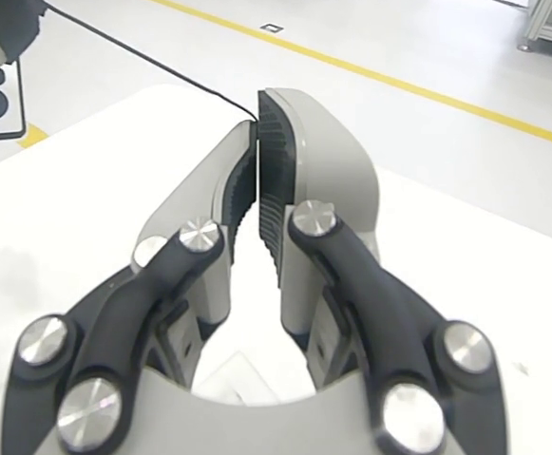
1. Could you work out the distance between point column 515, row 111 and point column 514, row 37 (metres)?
1.3
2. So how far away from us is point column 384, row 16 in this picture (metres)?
2.9
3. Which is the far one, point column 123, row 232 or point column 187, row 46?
point column 187, row 46
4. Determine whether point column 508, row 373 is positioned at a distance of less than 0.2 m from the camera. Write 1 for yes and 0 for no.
0
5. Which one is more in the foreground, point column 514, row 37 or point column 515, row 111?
point column 515, row 111
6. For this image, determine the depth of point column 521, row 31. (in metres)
3.0
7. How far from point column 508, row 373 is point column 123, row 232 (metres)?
0.3
